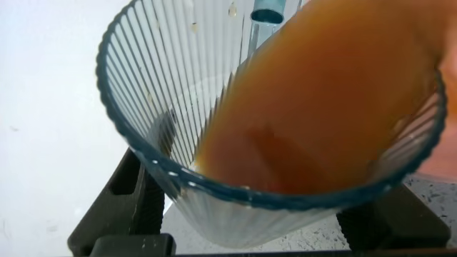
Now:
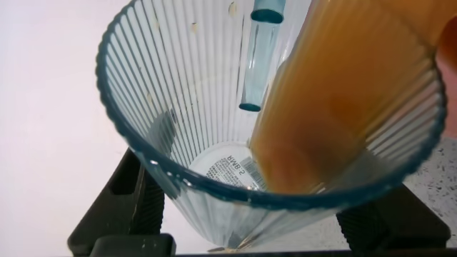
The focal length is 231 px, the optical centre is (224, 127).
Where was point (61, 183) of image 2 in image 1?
out of view
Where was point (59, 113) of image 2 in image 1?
out of view
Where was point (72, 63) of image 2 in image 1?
out of view
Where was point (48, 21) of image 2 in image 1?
out of view
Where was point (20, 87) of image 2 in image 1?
out of view
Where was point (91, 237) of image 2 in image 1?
on the gripper
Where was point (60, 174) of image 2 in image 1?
out of view
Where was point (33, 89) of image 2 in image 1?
out of view
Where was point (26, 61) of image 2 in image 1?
out of view
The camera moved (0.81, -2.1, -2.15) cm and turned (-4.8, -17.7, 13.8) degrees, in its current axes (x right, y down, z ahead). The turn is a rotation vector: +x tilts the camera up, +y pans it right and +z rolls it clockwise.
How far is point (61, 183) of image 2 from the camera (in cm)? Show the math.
Same point in image 1: out of view, so can't triangulate
Depth ≈ 34.2 cm
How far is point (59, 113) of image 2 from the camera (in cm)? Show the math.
Same point in image 1: out of view, so can't triangulate
Depth ≈ 31.5 cm
